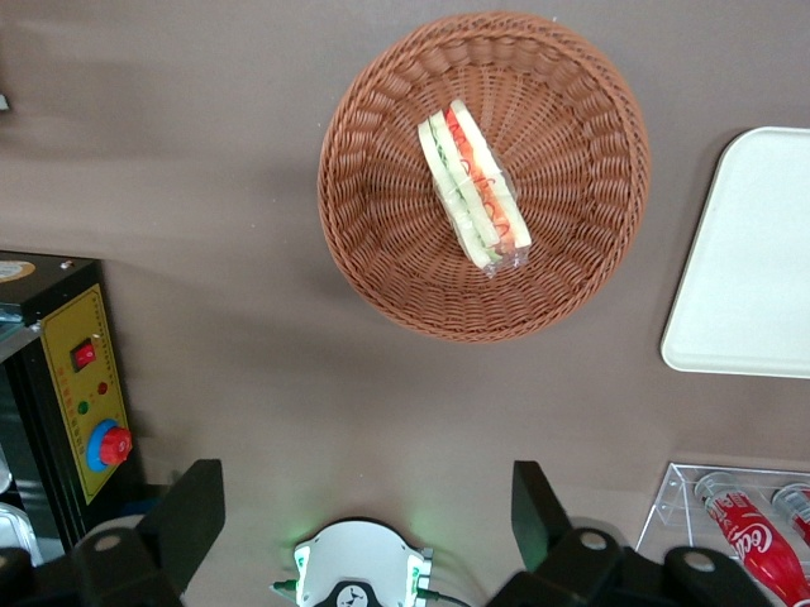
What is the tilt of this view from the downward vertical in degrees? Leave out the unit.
25
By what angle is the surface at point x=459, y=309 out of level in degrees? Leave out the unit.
57
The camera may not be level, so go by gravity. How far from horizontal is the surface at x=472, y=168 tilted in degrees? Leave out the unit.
41
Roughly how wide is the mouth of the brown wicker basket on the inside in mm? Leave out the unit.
273
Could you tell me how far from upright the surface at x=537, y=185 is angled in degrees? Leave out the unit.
82
